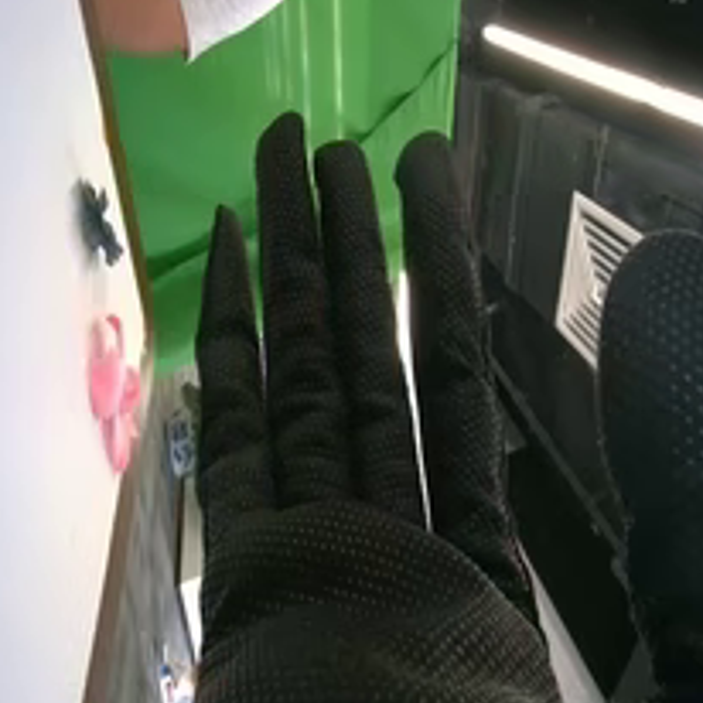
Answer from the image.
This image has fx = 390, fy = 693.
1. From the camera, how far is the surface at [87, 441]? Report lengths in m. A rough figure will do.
roughly 0.3 m
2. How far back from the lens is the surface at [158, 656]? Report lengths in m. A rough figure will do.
roughly 2.3 m
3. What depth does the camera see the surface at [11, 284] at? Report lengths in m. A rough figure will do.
roughly 0.2 m
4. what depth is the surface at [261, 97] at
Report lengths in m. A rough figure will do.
roughly 1.2 m
